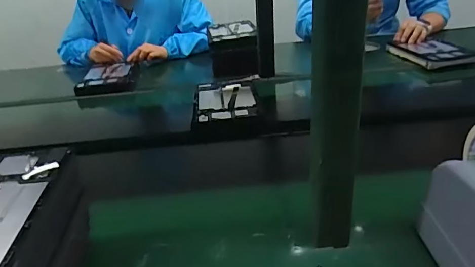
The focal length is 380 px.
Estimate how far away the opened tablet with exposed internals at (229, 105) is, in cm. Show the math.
Edges: (195, 108), (256, 100)
Real size ≈ 14.4 cm
Size in pixels = √((256 - 195)² + (108 - 100)²) = 62 px
Distance from the camera = focal length × real size / size in pixels = 380 × 14.4 / 62 = 88.3 cm
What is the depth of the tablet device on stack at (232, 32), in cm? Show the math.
Edges: (208, 34), (256, 27)
Real size ≈ 15.0 cm
Size in pixels = √((256 - 208)² + (34 - 27)²) = 49 px
Distance from the camera = focal length × real size / size in pixels = 380 × 15.0 / 49 = 116.3 cm
